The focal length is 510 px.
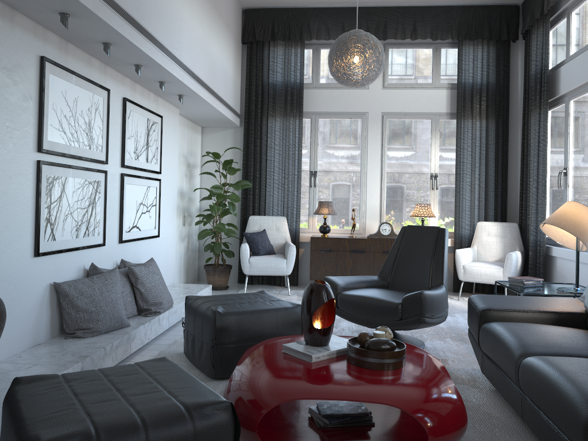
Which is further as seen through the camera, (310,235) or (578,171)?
(310,235)

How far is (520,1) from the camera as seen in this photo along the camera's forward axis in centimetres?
572

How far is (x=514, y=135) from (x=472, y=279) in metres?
1.85

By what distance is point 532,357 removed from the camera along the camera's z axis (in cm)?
211

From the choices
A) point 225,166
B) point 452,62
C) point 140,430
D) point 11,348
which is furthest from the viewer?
point 452,62

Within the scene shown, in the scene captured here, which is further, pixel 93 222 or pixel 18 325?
pixel 93 222

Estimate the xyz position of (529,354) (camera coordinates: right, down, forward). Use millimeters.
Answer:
(1016, 663, 2193)

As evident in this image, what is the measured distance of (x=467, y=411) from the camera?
236 centimetres

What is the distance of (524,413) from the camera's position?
2.14 m

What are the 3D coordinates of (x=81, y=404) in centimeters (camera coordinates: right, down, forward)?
(-60, 57, 143)

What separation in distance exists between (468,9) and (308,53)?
74.3 inches

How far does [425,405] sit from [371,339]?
39 cm

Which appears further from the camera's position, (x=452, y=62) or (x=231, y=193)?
(x=452, y=62)

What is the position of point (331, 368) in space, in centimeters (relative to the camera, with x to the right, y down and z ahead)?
(15, 67, 201)

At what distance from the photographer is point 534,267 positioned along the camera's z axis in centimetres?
515

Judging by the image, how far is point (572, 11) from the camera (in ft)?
15.8

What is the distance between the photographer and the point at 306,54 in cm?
617

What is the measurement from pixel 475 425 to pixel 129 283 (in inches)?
93.8

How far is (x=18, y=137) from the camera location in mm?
2583

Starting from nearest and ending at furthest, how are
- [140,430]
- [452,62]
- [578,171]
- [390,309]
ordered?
[140,430]
[390,309]
[578,171]
[452,62]

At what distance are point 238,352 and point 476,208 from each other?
397 centimetres

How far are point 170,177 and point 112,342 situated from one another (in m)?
2.27

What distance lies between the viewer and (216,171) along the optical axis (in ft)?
19.0
